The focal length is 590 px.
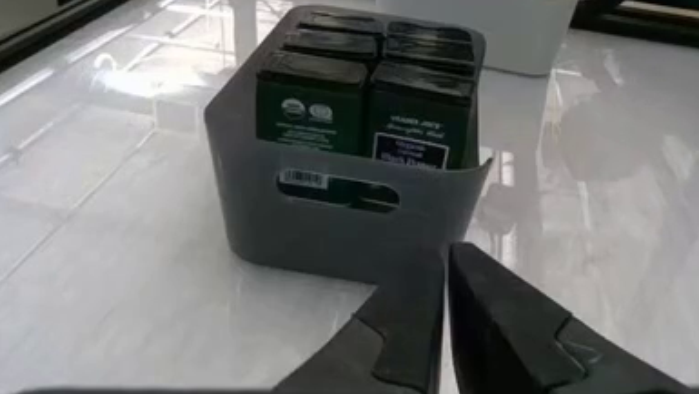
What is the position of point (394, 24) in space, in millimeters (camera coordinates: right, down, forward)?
(32, -121, 407)

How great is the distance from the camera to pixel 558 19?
52.7cm

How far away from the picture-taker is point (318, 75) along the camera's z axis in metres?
0.328

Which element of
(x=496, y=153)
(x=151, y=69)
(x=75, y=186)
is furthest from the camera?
(x=151, y=69)

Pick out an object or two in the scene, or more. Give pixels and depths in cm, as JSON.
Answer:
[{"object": "dark blocks", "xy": [369, 102], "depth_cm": 33.3}, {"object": "grey bin", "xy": [333, 204], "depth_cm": 29.6}]

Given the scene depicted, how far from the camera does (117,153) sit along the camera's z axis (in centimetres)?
40.6

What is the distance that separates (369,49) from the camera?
363 mm

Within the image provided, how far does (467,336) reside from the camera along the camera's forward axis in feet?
0.285

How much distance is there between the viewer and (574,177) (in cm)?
42.5

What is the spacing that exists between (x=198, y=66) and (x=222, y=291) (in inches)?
10.85

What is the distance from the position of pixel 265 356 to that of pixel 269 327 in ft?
0.057

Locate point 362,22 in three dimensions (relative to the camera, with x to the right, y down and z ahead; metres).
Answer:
(0.009, -0.121, 0.404)

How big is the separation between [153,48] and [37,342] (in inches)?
13.32

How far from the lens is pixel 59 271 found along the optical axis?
31.5 centimetres

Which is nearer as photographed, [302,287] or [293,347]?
[293,347]

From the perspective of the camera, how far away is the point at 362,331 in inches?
2.83

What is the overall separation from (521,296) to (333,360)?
30mm

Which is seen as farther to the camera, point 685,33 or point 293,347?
point 685,33
